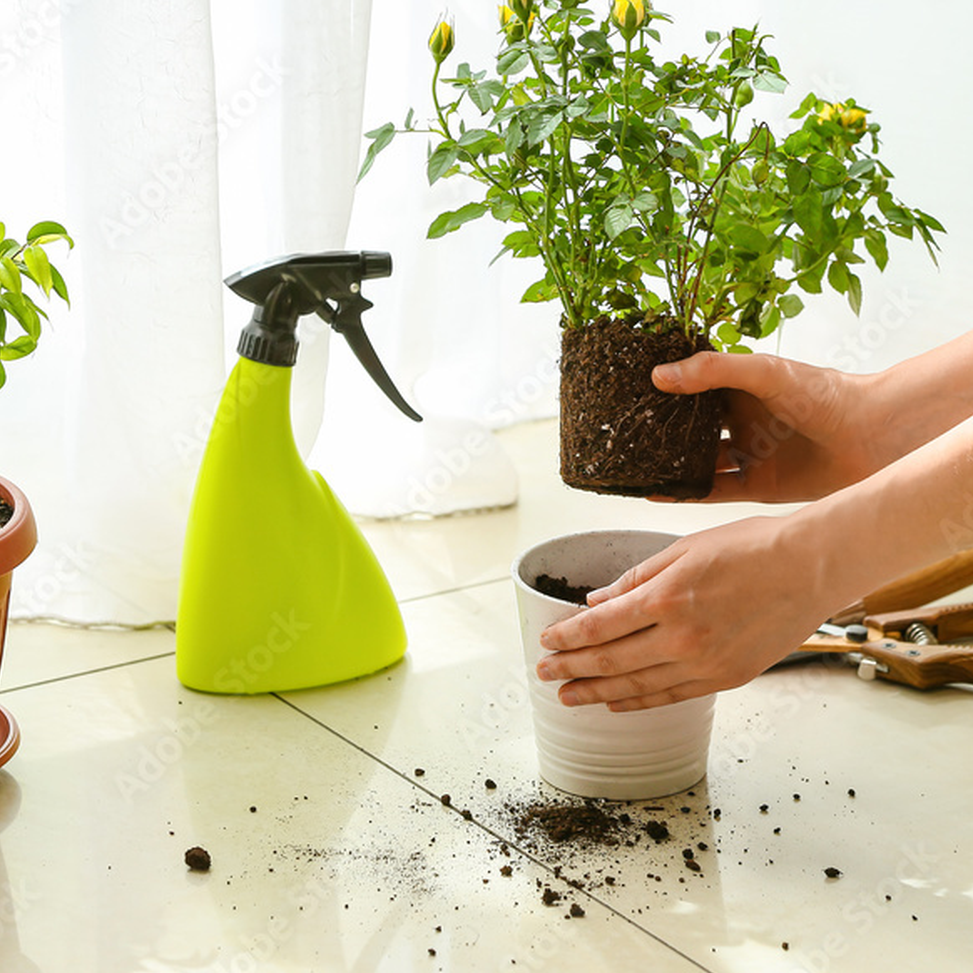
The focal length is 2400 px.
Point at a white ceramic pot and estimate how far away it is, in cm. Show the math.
Position in the image: (594, 728)
Opposite edges: (560, 537), (637, 798)
Size in pixels = √((637 − 560)² + (798 − 537)²) = 272 px
Actual size ≈ 15.0 cm
Depth = focal length × actual size / size in pixels = 2400 × 15.0 / 272 = 132.4 cm
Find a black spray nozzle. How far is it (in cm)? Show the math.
Position in the image: (316, 298)
Opposite edges: (228, 278), (420, 417)
Size in pixels = √((420 − 228)² + (417 − 278)²) = 237 px
Actual size ≈ 13.9 cm
Depth = focal length × actual size / size in pixels = 2400 × 13.9 / 237 = 140.8 cm
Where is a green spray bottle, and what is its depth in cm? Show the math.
Position in the image: (281, 510)
Opposite edges: (268, 691), (298, 256)
Size in pixels = √((298 − 268)² + (691 − 256)²) = 436 px
Actual size ≈ 26.1 cm
Depth = focal length × actual size / size in pixels = 2400 × 26.1 / 436 = 143.7 cm
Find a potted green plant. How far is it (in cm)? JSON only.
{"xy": [651, 208], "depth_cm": 121.2}
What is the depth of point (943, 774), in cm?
137.8
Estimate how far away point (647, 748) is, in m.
1.32
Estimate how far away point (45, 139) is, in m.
1.50
